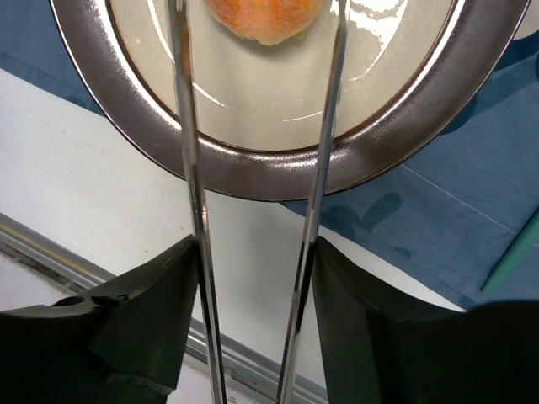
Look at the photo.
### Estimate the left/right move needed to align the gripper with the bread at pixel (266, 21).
Right 0.4cm

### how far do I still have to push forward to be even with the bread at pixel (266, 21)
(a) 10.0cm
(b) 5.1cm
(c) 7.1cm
c

